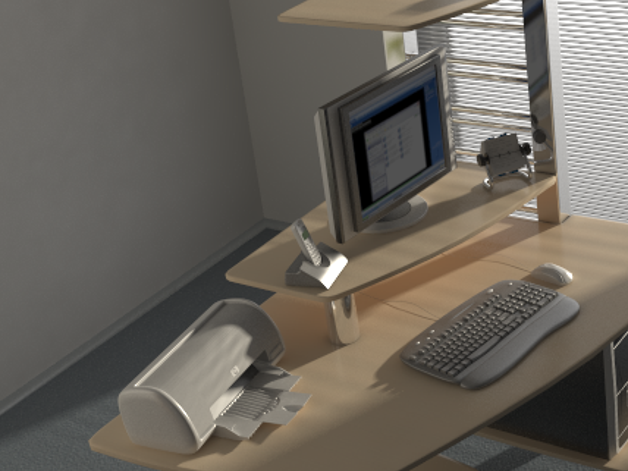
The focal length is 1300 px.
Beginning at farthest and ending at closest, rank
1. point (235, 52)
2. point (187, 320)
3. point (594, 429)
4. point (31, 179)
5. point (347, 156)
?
point (235, 52) → point (187, 320) → point (31, 179) → point (594, 429) → point (347, 156)

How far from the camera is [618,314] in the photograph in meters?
3.26

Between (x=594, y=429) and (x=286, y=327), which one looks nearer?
(x=286, y=327)

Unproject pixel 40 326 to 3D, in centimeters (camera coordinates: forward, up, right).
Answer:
(474, -32, -98)

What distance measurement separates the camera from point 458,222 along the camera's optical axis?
11.4ft

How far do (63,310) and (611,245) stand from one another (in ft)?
7.03

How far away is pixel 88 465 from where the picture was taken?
14.0 feet

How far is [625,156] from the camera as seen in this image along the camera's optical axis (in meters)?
4.59

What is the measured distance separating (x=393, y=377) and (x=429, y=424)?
218 mm

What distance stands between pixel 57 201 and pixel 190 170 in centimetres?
71

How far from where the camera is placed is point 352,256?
11.1ft

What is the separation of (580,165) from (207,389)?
2.18m

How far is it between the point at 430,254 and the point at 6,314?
1.87 meters

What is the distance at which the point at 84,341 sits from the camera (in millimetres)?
4934

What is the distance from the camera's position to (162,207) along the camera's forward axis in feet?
16.9

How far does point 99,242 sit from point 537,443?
1901 mm

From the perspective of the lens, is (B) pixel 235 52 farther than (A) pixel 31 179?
Yes

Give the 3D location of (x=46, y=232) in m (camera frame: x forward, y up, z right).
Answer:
(4.68, 0.01, -0.96)

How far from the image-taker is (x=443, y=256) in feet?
12.0

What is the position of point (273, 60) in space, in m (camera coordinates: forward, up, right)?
(5.28, 0.71, -0.16)

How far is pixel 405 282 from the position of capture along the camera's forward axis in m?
3.56

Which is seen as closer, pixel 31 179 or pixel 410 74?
pixel 410 74

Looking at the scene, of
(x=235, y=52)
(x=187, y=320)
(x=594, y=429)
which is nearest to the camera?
(x=594, y=429)
